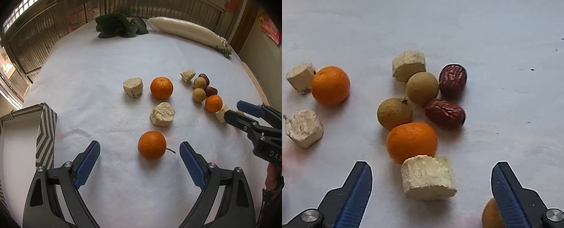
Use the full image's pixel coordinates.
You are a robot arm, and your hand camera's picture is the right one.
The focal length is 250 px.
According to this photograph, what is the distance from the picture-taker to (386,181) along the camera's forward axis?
160 millimetres

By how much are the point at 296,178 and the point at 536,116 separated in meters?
0.188

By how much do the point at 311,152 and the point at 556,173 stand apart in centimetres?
18.0

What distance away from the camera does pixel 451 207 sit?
14.4 cm

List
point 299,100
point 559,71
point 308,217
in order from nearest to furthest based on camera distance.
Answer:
point 308,217 → point 559,71 → point 299,100

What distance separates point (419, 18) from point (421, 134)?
150mm

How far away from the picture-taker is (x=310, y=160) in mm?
177

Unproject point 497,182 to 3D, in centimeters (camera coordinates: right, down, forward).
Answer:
(3.4, 3.2, 10.7)

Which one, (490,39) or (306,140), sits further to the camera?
(490,39)

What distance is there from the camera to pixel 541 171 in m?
0.145

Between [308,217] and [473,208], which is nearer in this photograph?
[308,217]

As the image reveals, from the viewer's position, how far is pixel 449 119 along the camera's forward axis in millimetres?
162

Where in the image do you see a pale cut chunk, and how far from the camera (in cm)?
[428, 177], 12.8 cm

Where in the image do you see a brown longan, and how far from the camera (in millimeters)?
(492, 217), 121 millimeters

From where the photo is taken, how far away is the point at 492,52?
204mm

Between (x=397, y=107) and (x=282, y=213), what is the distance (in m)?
0.123

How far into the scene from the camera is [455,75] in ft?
0.578

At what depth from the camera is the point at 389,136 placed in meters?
0.152

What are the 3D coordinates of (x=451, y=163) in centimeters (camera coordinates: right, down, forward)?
(1.9, 3.3, 15.9)
